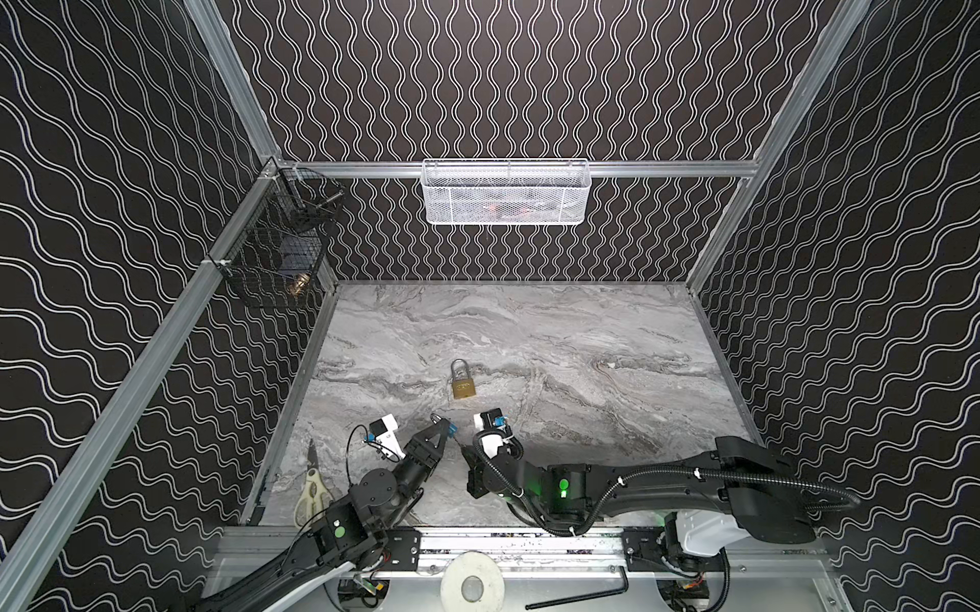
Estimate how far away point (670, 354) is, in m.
1.061
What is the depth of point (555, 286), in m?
1.221
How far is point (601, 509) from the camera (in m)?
0.511
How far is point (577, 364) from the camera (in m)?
1.043
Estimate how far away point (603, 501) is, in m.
0.509
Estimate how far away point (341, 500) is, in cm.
64.8
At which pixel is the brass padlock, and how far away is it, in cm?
(461, 387), 98.2 cm
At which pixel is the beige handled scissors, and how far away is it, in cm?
(316, 497), 82.3 cm
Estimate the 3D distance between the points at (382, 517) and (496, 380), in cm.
46.7
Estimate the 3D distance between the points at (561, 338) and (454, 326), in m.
0.316
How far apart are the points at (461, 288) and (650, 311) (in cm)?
58.9
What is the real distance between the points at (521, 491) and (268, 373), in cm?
72.0
